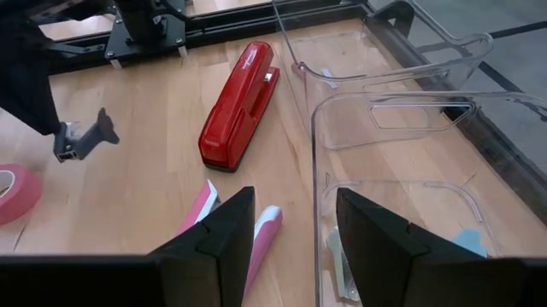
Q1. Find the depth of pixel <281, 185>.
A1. ~0.285 m.

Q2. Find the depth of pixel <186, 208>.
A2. ~0.276 m.

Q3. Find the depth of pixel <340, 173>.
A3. ~0.288 m.

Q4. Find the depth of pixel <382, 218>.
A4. ~0.077 m.

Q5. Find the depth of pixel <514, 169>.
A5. ~0.267 m.

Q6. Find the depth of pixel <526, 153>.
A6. ~0.267 m.

